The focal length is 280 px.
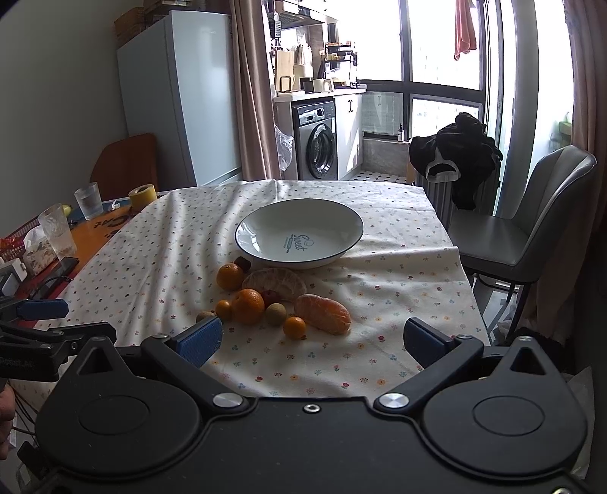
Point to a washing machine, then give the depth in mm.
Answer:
(317, 146), 2043 mm

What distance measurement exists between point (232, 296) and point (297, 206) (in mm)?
228

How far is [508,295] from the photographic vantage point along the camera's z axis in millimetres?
1244

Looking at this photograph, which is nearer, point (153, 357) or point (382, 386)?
point (153, 357)

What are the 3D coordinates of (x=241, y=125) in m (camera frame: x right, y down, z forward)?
(-0.363, -0.646, 1.334)

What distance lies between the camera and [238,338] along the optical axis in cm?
31.9

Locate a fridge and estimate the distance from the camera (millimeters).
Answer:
[178, 95], 974 millimeters

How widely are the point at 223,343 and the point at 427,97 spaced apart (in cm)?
294.5

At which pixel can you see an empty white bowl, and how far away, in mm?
(334, 216), 504 mm

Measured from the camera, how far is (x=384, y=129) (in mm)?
2848

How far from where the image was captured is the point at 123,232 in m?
0.56

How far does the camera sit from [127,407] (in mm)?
46

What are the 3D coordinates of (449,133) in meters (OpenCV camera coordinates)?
(0.651, -0.550, 1.141)

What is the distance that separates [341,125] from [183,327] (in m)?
2.40

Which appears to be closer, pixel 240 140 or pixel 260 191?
pixel 260 191

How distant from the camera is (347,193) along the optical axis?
2.163ft

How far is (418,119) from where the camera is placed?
259.4cm

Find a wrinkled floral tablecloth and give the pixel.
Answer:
(171, 243)

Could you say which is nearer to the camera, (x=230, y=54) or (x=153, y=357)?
(x=153, y=357)

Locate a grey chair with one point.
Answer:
(531, 228)

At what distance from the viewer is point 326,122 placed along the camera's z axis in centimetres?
208.0

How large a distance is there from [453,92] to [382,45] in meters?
0.88
